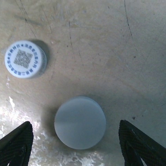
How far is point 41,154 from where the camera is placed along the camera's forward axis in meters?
0.112

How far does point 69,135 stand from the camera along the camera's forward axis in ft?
0.345

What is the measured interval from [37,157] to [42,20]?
115mm

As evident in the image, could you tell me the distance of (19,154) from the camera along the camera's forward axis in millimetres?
79

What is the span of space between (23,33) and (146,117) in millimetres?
124

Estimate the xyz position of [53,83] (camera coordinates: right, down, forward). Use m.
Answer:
(-0.025, 0.000, 0.111)

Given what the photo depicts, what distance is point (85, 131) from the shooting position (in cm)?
10.4

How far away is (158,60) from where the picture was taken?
0.115 m

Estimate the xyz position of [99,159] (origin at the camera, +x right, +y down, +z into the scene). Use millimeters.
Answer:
(14, 64, 114)

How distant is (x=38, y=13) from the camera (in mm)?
110

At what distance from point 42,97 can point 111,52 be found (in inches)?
2.67

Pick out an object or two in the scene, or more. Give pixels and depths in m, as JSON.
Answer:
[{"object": "table", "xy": [129, 52], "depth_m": 0.114}, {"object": "printed cap", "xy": [25, 59], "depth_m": 0.100}, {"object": "plain white cap", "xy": [80, 122], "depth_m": 0.105}]

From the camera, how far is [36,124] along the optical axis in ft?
0.365

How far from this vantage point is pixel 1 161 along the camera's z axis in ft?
0.186

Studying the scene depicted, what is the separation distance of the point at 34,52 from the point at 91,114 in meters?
0.064
